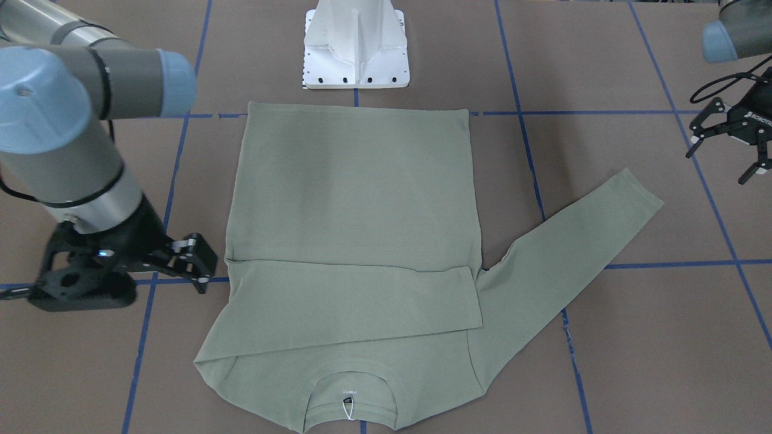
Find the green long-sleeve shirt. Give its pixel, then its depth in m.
(362, 299), 0.808 m
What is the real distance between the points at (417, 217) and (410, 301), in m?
0.183
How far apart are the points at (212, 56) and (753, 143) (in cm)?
114.6
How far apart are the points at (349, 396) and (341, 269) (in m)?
0.234
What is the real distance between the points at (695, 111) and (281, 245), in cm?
107.0
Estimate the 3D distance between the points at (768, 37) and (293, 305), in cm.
93.5
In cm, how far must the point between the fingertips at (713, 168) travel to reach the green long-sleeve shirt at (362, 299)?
67.4
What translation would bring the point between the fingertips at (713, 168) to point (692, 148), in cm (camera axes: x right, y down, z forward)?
-3.8, -3.5, -0.2
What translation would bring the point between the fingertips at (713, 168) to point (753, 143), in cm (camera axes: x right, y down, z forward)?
2.4, -3.4, -5.4
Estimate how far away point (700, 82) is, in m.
1.066
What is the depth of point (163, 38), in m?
1.071
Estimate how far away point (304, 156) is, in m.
0.941
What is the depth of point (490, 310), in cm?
81.2
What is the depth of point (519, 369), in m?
0.770
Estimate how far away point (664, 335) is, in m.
0.811
